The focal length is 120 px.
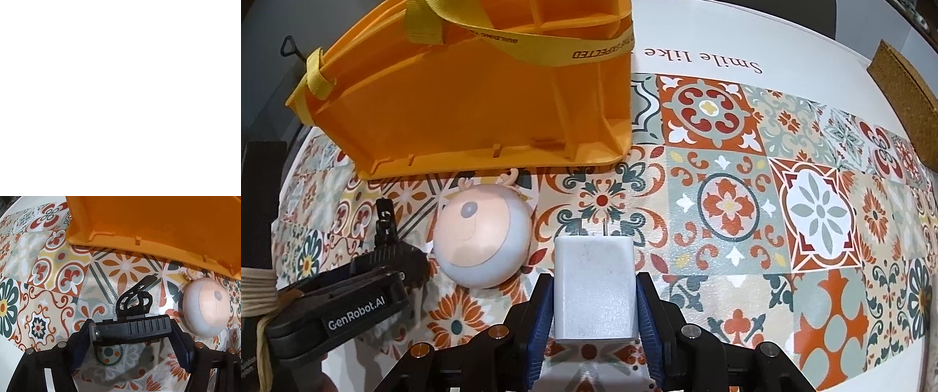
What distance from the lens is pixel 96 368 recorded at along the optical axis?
11.3 cm

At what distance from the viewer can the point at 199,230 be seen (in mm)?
93

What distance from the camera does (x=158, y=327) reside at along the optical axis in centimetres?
9.7

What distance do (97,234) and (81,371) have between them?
0.16 meters

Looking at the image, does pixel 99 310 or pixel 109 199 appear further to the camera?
pixel 99 310

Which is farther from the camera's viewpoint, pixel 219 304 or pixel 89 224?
pixel 89 224

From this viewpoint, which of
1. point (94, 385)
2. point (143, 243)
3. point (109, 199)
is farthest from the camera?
point (143, 243)

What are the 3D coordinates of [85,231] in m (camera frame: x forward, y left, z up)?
(0.126, 0.042, 0.072)

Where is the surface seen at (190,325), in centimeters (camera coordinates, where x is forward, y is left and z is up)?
(10.9, -7.3, -3.3)

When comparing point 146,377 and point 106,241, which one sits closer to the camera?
point 146,377

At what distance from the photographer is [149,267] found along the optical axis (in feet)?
0.48

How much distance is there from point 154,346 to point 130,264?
0.10 meters

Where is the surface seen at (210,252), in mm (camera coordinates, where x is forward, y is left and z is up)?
(121, -116, 54)

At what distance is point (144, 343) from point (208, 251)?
0.456ft

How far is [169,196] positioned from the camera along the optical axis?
6.7 cm

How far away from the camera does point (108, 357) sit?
0.382 feet

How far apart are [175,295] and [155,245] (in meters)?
0.07

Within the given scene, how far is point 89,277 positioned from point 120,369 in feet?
0.36

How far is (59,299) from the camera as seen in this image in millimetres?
134

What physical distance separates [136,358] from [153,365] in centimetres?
2.2

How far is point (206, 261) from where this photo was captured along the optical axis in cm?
13.2

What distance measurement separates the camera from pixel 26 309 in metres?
0.13

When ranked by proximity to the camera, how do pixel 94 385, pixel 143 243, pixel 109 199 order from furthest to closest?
pixel 143 243 → pixel 94 385 → pixel 109 199
